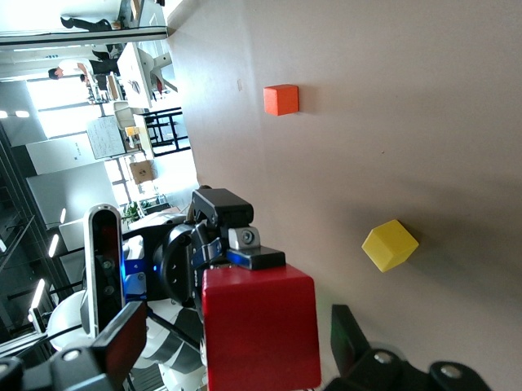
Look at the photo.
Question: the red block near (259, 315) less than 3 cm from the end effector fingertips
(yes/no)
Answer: Yes.

